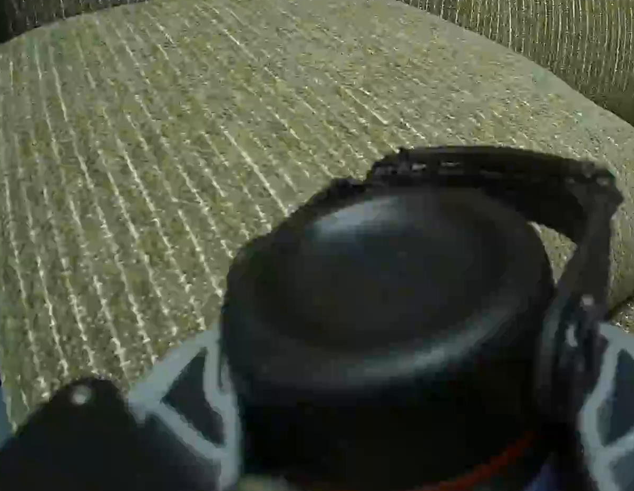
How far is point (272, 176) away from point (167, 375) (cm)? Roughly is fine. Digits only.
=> 10
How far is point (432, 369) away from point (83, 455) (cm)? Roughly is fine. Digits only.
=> 5
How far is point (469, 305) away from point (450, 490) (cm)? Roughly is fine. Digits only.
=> 3
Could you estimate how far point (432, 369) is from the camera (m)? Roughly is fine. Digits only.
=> 0.08
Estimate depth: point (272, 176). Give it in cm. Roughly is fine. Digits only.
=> 19
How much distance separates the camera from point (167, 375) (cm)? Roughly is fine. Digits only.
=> 10
